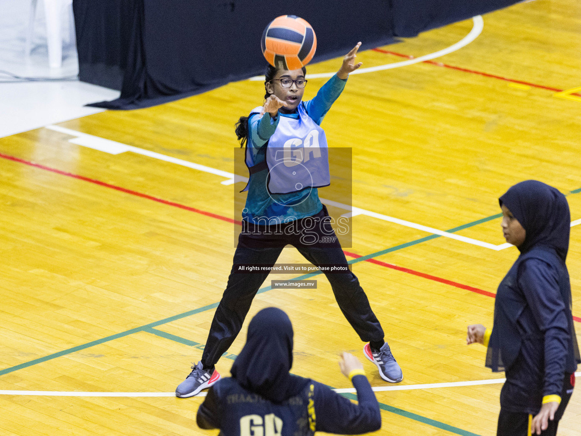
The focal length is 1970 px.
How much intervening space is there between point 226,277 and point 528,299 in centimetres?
709

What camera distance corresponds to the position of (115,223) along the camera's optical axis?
1661 cm

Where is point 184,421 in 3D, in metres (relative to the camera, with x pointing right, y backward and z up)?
(-0.58, -10.74, -1.11)

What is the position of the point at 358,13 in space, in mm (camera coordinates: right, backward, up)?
(946, -27358, 2834)

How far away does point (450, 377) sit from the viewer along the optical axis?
11804mm

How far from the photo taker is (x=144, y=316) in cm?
1338

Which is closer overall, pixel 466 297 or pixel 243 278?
pixel 243 278

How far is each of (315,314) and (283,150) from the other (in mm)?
3352

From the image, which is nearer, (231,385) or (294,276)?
(231,385)

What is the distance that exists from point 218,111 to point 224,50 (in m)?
2.09

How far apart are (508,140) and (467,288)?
6642 millimetres

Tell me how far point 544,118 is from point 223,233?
694 cm

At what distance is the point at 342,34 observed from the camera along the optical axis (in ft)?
89.1

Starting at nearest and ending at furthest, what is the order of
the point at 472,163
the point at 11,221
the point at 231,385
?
1. the point at 231,385
2. the point at 11,221
3. the point at 472,163

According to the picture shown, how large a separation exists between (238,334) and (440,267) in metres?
2.88

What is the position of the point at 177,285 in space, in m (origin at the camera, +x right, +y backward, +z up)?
(-0.83, -14.36, -0.49)

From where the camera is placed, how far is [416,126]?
21701 mm

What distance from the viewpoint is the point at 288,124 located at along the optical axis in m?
10.5

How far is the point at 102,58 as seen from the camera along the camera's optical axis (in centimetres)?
2408

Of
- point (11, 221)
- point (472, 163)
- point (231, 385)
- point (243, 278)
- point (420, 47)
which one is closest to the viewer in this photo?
point (231, 385)

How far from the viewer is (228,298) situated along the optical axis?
10.8m

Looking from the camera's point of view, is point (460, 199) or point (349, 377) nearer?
point (349, 377)

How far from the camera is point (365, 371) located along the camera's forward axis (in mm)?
11851
